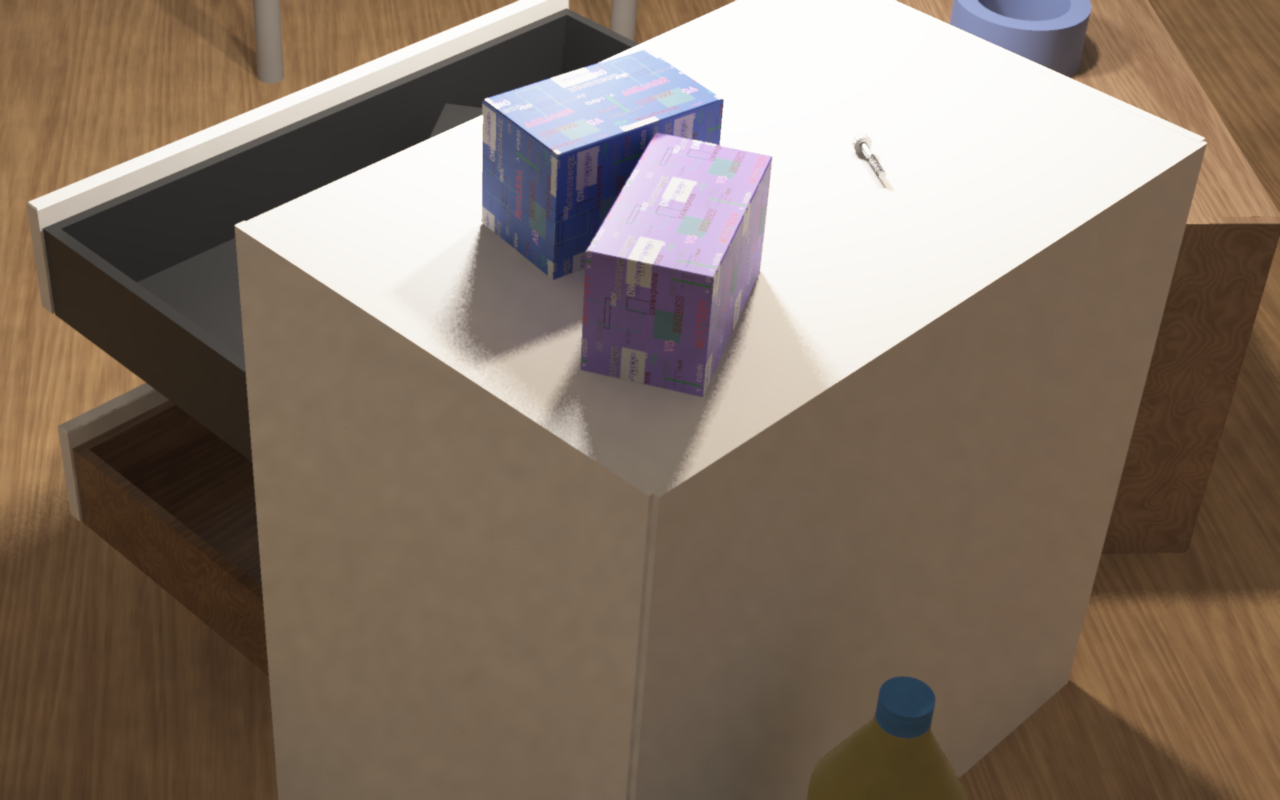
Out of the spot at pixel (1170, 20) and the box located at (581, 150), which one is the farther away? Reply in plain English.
The spot at pixel (1170, 20) lies farther out.
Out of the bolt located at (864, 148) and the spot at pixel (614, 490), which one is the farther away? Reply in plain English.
The bolt located at (864, 148) lies farther out.
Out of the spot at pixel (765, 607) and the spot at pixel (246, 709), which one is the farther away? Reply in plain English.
The spot at pixel (246, 709) lies farther out.
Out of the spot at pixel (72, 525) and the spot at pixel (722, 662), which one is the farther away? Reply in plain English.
The spot at pixel (72, 525) lies farther out.
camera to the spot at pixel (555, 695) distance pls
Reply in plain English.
Roughly 1.09m from the viewpoint.
